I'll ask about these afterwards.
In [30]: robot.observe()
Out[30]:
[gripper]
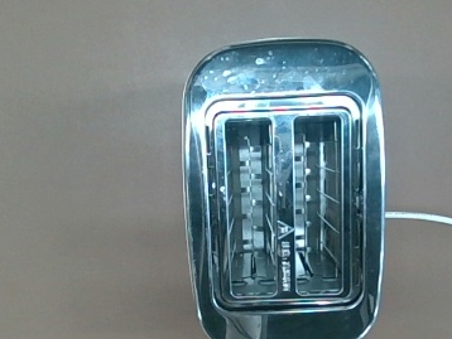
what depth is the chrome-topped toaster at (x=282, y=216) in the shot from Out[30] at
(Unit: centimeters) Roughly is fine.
around 38 centimetres

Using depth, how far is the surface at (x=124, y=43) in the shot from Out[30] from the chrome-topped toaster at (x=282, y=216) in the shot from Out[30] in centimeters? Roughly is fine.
around 29 centimetres

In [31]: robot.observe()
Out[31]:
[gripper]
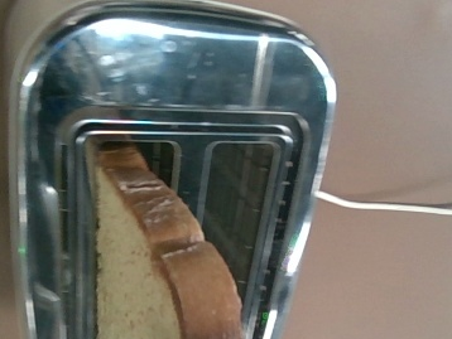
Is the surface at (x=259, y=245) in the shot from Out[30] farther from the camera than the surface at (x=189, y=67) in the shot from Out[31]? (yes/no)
yes

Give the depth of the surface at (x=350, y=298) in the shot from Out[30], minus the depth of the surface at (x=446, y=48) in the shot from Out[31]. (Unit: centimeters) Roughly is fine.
-12 centimetres

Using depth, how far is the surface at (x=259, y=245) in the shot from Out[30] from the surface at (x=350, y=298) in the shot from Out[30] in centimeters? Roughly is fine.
around 9 centimetres

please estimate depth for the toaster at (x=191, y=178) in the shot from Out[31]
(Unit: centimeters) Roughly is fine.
around 24 centimetres

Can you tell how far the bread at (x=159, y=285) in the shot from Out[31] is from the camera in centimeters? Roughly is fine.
around 14 centimetres

